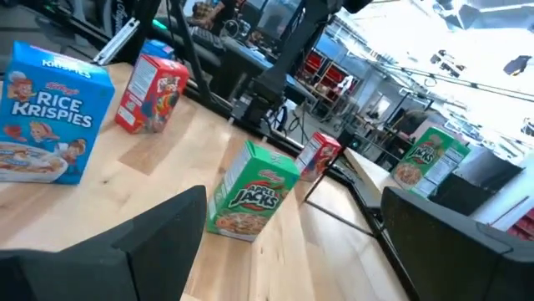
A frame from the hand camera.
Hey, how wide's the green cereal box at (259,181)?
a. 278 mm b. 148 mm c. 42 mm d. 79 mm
d.

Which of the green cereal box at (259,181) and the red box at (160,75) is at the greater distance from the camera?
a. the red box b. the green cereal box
a.

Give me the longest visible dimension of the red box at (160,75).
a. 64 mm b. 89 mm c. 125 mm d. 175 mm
c.

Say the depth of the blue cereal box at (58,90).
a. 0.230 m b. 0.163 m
a.

